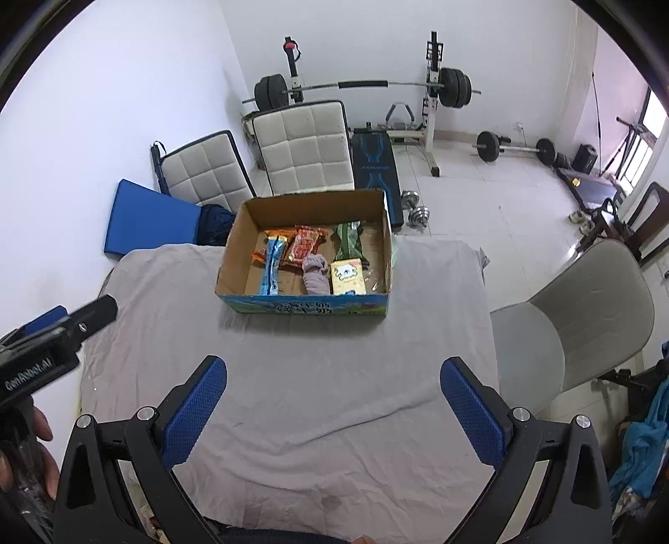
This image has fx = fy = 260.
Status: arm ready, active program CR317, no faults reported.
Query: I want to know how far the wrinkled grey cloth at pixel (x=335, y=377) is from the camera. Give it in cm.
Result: 45.7
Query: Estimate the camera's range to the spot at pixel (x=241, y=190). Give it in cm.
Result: 105.0
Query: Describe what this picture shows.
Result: An open gripper faces a cloth-covered surface with a cardboard box of packets on it, in a white-walled room with barbells and other exercise equipment behind.
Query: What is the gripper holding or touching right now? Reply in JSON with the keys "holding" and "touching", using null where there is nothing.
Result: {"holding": null, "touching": null}
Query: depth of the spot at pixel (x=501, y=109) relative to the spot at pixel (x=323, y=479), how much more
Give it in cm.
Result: 113.9
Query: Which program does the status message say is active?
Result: The active program is CR317.
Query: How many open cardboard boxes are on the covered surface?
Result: Just one
